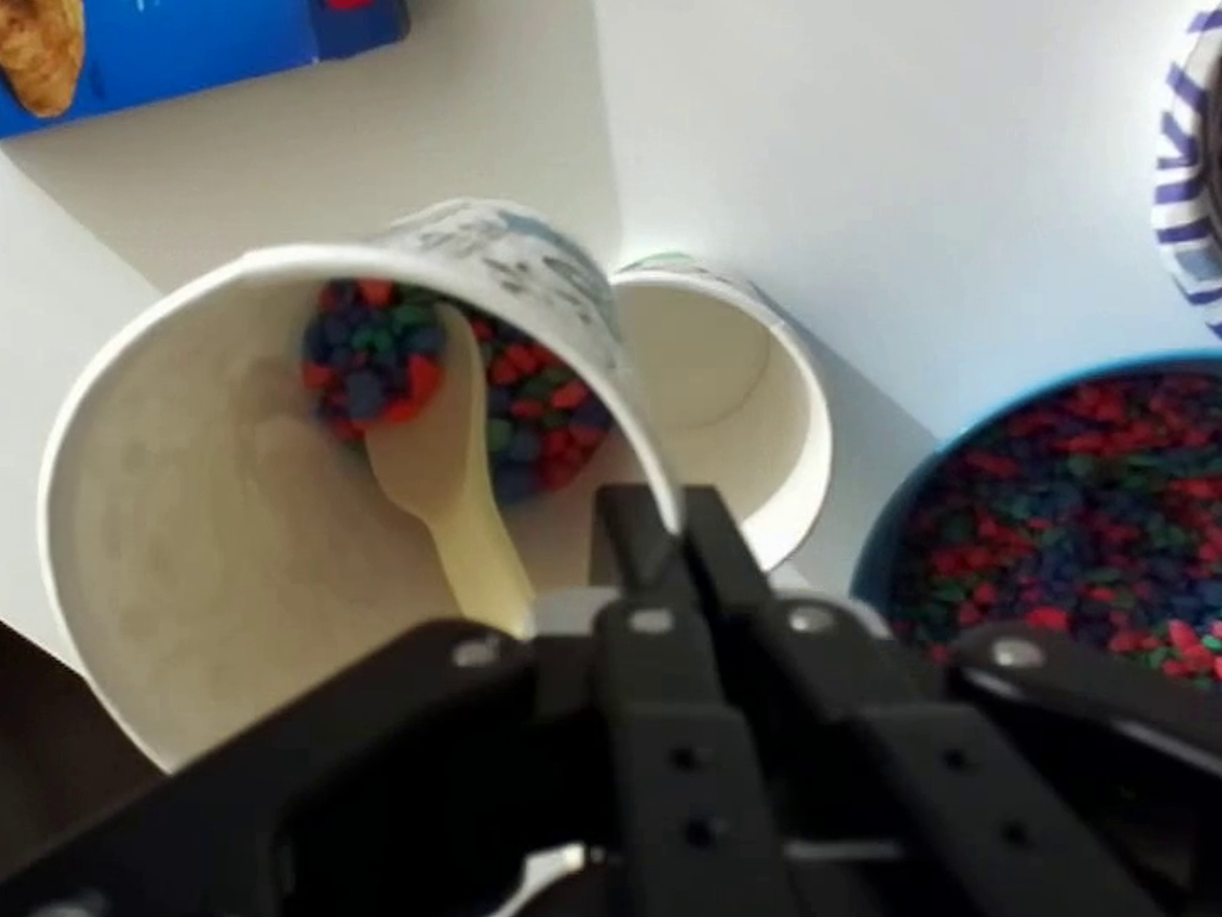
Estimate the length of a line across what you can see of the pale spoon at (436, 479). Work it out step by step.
True size ≈ 2.1 cm
Endpoints: (382, 492), (488, 468)
Size in pixels = √((488 - 382)² + (492 - 468)²) = 109 px
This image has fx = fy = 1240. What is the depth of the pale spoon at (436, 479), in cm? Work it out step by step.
Depth = focal length × true size / size in pixels = 1240 × 2.1 / 109 = 23.9 cm
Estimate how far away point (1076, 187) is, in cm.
37.8
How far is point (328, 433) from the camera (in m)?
0.24
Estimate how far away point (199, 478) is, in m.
0.21
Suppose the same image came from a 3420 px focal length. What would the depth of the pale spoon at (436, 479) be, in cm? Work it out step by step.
Depth = focal length × true size / size in pixels = 3420 × 2.1 / 109 = 65.9 cm
